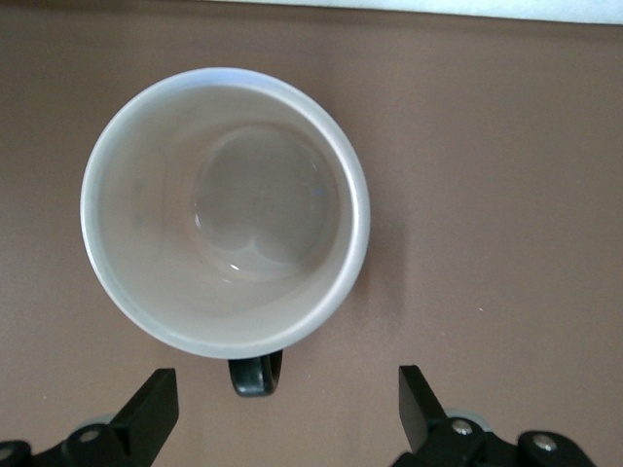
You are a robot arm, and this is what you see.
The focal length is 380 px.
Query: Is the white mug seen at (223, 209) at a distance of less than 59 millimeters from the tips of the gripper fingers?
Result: no
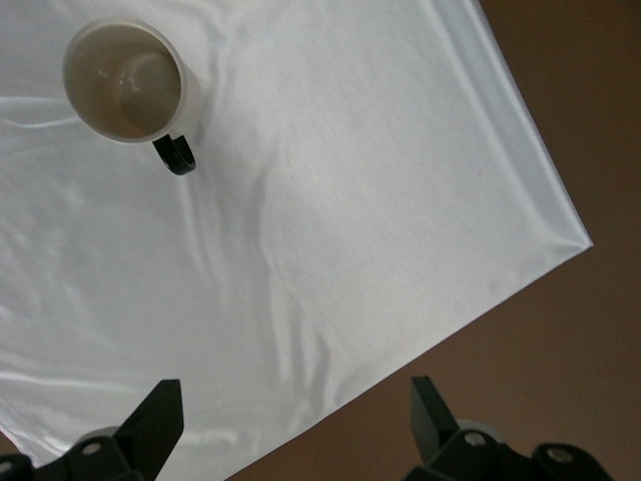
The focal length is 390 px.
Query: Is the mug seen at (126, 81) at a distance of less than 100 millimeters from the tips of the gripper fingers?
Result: no
